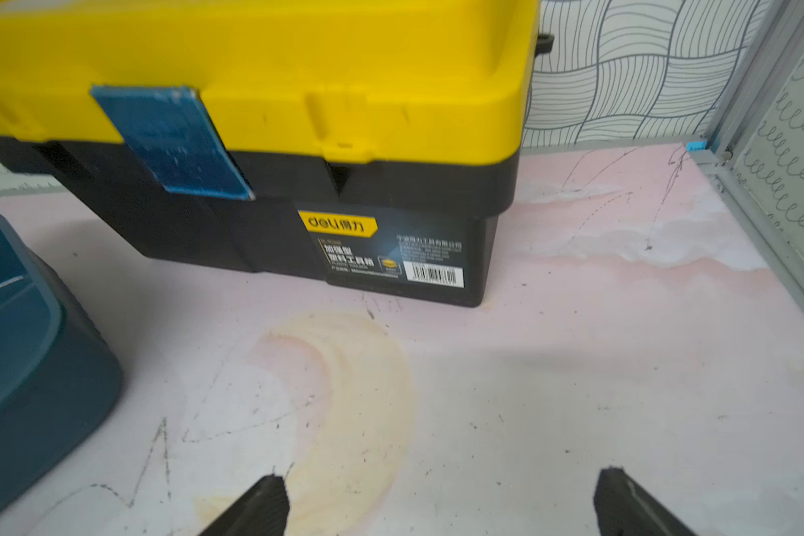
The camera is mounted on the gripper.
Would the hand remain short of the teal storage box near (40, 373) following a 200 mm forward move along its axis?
No
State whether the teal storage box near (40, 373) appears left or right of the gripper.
left
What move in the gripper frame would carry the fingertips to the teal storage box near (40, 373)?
Left 227 mm, down 34 mm, forward 89 mm
